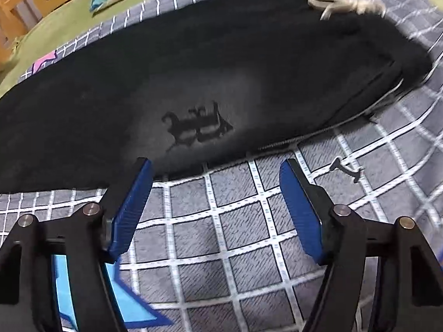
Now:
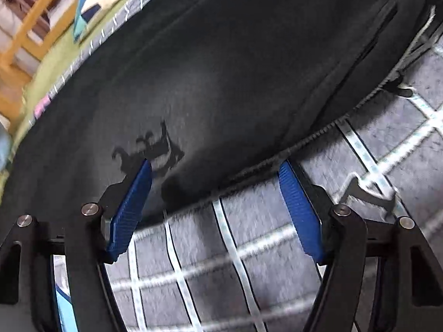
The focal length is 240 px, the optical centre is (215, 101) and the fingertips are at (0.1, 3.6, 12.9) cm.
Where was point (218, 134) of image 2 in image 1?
[260, 120]
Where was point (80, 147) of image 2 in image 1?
[119, 105]
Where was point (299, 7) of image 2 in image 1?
[320, 55]
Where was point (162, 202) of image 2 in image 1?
[209, 157]
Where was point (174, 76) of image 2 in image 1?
[227, 73]
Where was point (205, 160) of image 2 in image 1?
[248, 135]
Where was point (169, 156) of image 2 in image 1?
[218, 127]
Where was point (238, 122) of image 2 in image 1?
[275, 114]
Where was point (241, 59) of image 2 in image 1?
[279, 76]
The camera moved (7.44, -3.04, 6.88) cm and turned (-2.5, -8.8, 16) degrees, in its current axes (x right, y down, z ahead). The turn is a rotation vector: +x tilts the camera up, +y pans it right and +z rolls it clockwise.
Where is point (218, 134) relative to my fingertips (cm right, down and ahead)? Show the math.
Same point in image 1: (260, 120)
Lens distortion: small
Without the rotation = (260, 120) rotated by (2.5, 8.8, -16) degrees = (301, 91)
Disparity in x = 301 - 218 = 83 px
Pixels from centre = 301 - 215 = 86 px
Depth = (focal length * move right - pixels from centre * move ahead) / disparity = (240 * 7.44 - 86 * 6.88) / 83 = (1785.6 - 591.68) / 83 = 1193.92 / 83 = 14.4 cm
Right of the camera = (x - centre x) * depth / focal length = (218 - 215) * 14.4 / 240 = 0.2 cm
Down from the camera = (y - centre y) * depth / focal length = (134 - 101) * 14.4 / 240 = 2.0 cm
Offset = (right, down, depth) - fingertips = (0.2, 2.0, 14.4) - (0.1, 3.6, 12.9) = (0.1, -1.6, 1.5) cm
Between the fingers? no
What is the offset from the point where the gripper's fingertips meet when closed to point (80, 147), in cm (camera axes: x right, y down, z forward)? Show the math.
Same point in image 1: (119, 105)
Lens distortion: too large to triangulate
Estimated depth: about 22.1 cm
Right of the camera: about -14.3 cm
Down from the camera: about 4.8 cm
Offset = (right, down, depth) - fingertips = (-14.3, 4.8, 22.1) - (0.1, 3.6, 12.9) = (-14.4, 1.2, 9.2) cm
Between the fingers? no
